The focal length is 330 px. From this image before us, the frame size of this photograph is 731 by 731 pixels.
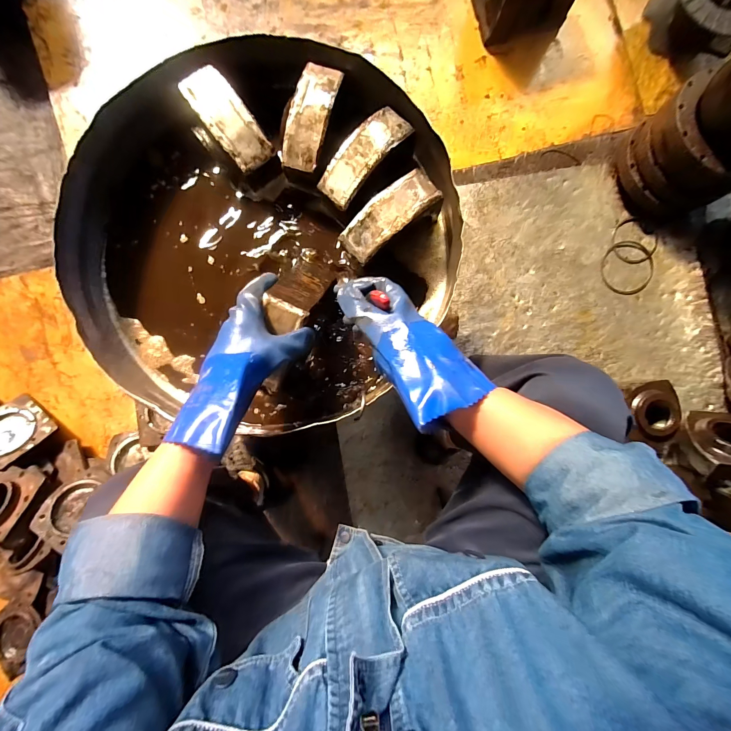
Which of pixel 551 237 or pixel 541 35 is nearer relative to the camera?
pixel 551 237

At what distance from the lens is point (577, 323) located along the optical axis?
0.797 meters

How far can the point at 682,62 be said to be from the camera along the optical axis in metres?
0.891

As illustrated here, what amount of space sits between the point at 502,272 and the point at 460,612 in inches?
30.40

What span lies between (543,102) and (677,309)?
628 mm

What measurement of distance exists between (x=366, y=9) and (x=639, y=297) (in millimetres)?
1026

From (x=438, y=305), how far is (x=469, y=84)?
0.757m

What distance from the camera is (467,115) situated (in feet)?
2.836

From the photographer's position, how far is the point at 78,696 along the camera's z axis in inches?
7.95

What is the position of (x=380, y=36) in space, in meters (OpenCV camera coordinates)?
(0.039, -0.875, 0.873)

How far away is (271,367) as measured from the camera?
0.392 metres

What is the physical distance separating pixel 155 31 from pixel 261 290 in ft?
3.364

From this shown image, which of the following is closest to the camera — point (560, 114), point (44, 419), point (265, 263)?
point (265, 263)

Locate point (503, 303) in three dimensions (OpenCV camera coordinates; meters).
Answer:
(0.339, -0.152, 0.803)

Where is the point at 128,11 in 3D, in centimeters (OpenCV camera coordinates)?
(-63.6, -95.0, 88.0)

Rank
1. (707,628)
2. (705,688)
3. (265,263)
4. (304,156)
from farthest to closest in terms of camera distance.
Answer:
(265,263), (304,156), (707,628), (705,688)

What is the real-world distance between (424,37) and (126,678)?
1.312m

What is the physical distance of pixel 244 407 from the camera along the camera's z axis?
0.379 metres

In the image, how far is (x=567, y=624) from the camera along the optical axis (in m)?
0.178

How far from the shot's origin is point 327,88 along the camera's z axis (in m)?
0.469

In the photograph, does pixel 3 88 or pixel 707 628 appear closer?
pixel 707 628

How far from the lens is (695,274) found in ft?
2.487

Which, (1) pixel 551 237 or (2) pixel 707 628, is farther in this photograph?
(1) pixel 551 237
